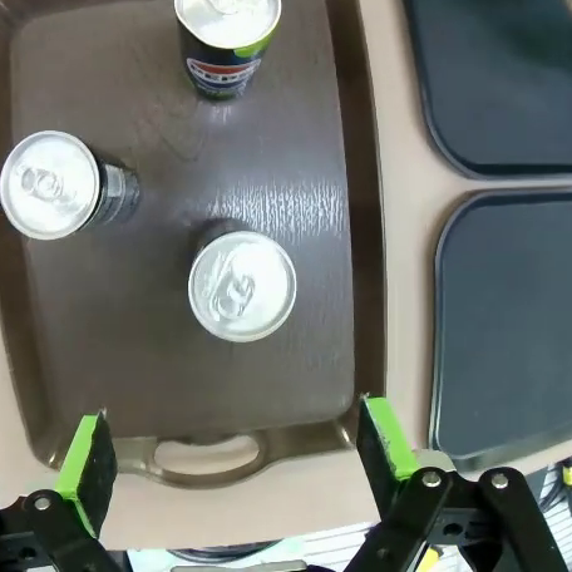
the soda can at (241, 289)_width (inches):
2.0
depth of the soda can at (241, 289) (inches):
8.5
